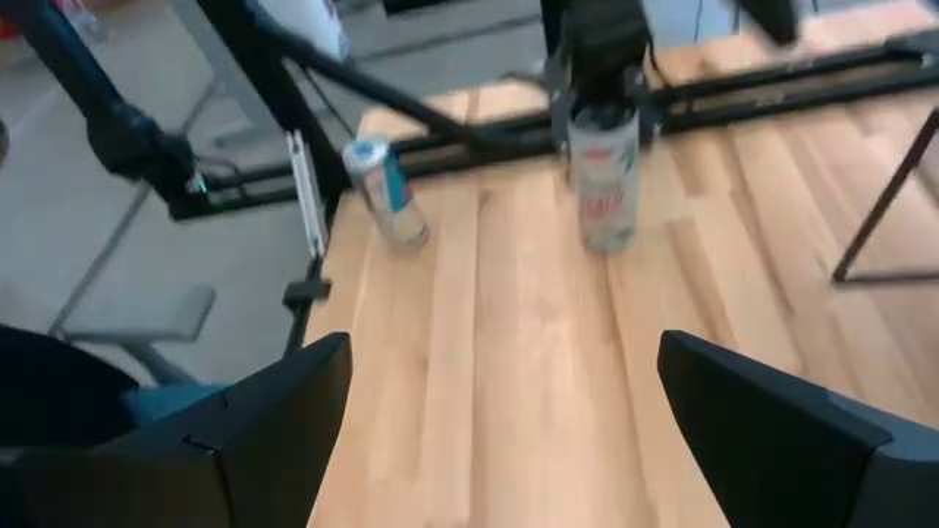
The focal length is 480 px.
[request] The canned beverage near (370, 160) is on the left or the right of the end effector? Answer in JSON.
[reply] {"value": "left"}
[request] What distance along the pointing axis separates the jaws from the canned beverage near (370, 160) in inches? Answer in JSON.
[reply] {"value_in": 15}
